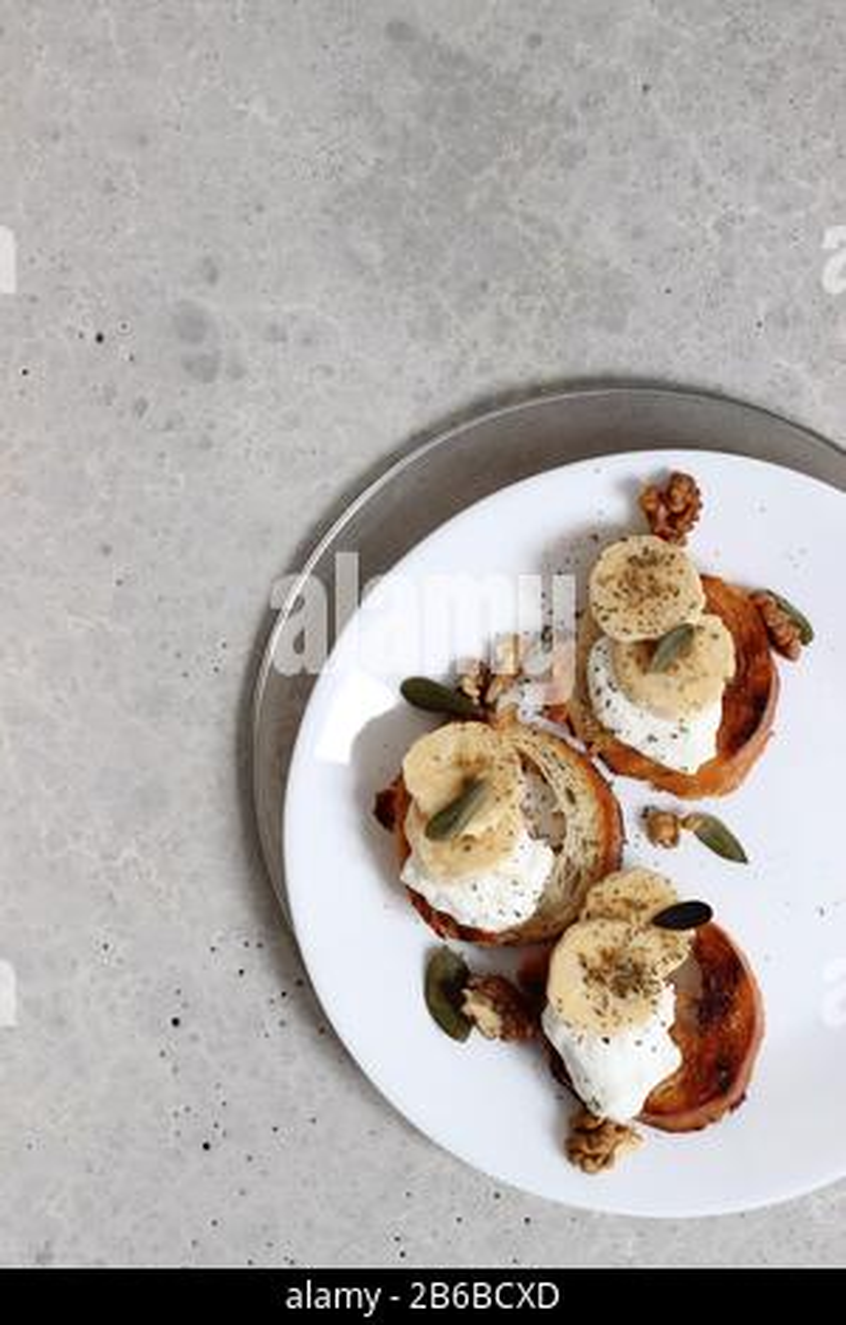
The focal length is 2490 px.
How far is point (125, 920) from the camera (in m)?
0.693
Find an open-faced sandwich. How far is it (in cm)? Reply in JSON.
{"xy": [672, 663], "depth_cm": 64.8}
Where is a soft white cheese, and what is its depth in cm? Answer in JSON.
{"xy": [489, 886], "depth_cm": 65.3}
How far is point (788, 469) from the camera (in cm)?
66.2
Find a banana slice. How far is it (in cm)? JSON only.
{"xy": [607, 976], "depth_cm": 65.4}
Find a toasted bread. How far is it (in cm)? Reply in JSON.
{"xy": [573, 858], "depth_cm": 66.9}
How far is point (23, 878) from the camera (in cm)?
69.0
